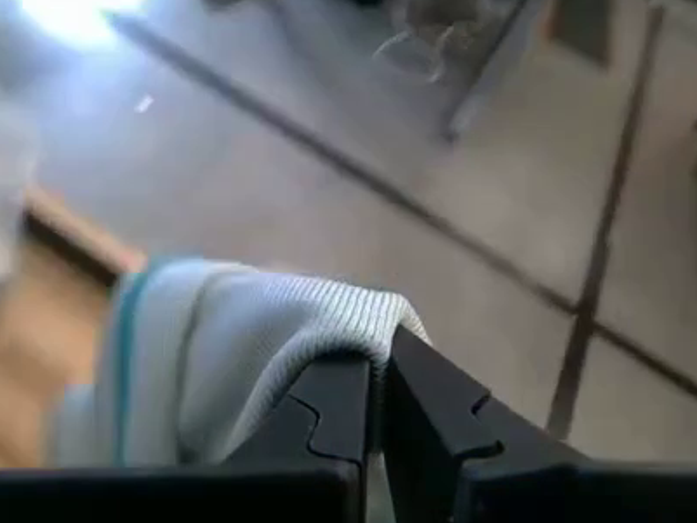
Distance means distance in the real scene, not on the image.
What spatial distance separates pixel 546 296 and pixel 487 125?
0.898 meters

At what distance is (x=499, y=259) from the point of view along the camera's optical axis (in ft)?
6.596

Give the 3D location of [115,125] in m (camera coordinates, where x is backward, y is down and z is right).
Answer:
(-1.762, -0.432, -0.744)

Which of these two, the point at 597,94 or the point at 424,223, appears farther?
the point at 597,94

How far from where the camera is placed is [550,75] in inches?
119.14

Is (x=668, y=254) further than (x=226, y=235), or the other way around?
(x=668, y=254)

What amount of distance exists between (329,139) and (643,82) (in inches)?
91.89

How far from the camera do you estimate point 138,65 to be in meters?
1.969

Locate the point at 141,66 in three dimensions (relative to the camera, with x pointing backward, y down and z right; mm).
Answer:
(-1970, -694, -738)

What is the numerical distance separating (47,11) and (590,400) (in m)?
2.276

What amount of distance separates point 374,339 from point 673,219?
2.889 m

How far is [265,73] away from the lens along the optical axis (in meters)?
2.189

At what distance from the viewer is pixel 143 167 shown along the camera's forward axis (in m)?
1.700

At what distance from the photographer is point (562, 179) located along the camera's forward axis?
245.8 centimetres

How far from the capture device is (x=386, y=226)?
75.26 inches

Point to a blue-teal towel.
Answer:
(221, 365)

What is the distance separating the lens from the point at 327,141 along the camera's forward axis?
6.826 ft

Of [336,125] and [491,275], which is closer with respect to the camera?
[491,275]
